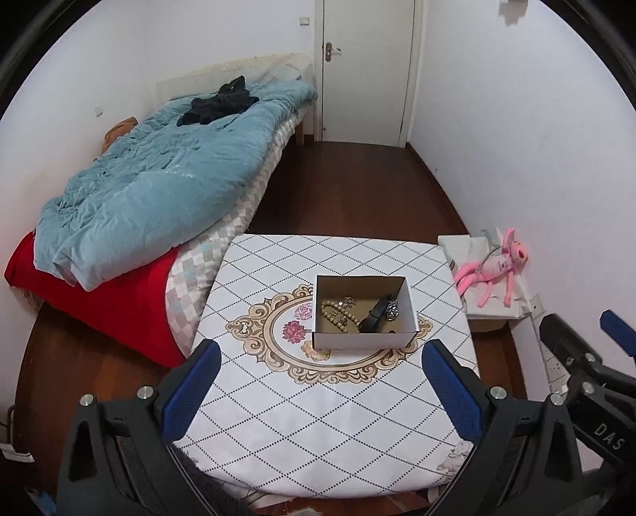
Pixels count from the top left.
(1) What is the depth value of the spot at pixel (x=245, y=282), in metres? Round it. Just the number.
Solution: 0.52
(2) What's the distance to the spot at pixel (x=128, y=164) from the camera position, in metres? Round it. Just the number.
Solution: 0.89
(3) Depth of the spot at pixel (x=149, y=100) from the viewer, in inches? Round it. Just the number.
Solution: 59
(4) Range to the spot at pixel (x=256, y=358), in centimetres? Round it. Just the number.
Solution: 41
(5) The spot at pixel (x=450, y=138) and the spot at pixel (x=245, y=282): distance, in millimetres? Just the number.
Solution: 1590
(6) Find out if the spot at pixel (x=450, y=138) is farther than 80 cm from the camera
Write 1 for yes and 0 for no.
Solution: 1
